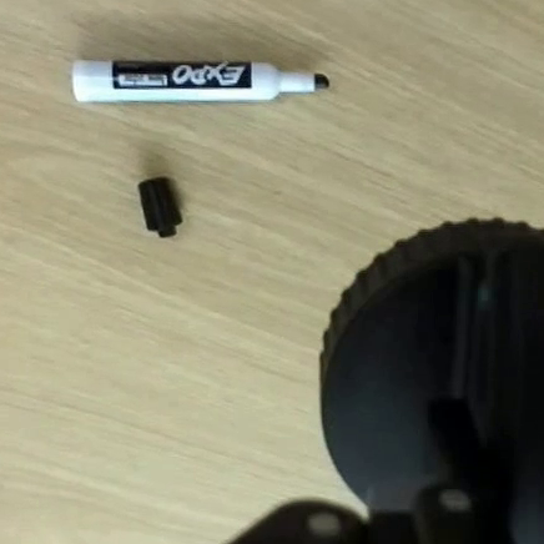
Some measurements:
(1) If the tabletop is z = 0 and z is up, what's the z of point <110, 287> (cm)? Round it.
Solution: approximately 0 cm
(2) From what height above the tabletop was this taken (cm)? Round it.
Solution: approximately 46 cm
